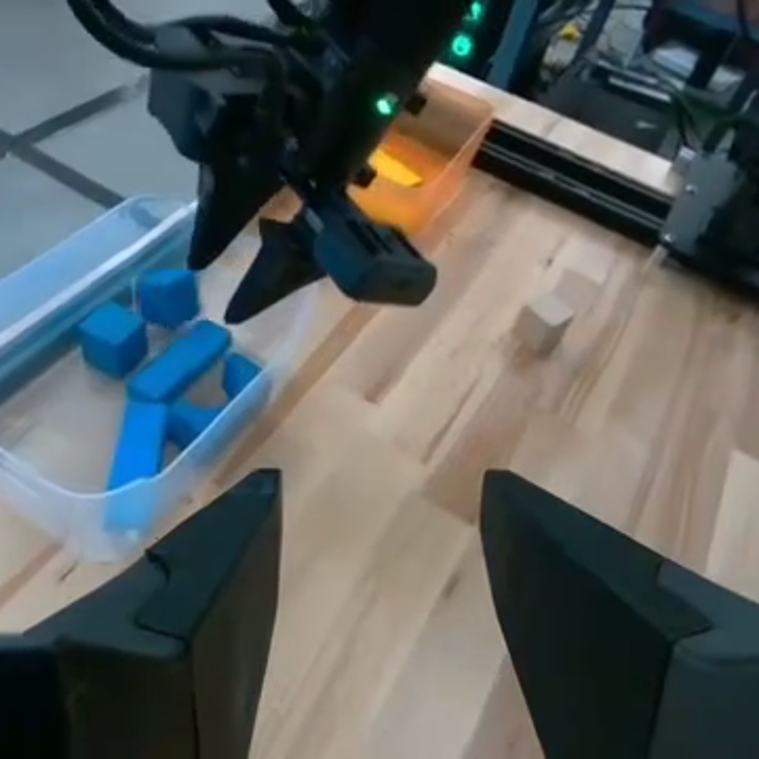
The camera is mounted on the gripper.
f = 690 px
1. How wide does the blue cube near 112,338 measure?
The blue cube near 112,338 is approximately 4.1 centimeters in width.
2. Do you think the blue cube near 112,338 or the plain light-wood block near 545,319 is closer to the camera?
When the blue cube near 112,338 and the plain light-wood block near 545,319 are compared by distance to the camera, the closer is the blue cube.
